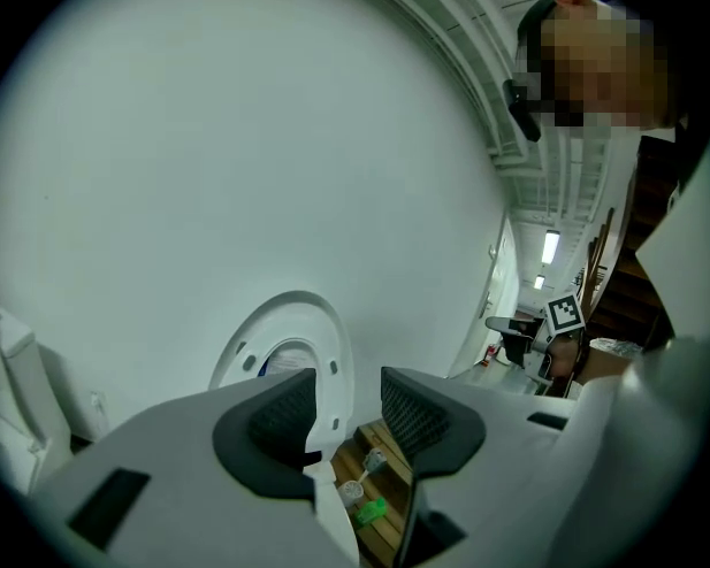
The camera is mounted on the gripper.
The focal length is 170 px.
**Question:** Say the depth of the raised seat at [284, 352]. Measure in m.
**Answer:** 0.457 meters

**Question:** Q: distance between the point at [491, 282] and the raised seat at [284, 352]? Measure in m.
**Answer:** 2.151 meters

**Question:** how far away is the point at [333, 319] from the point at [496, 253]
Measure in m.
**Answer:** 1.989 meters

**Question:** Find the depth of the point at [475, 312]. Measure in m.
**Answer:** 1.595 meters

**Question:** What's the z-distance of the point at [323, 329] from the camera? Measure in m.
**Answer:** 0.525 meters

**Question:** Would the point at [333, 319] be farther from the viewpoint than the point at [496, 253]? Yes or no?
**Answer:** No

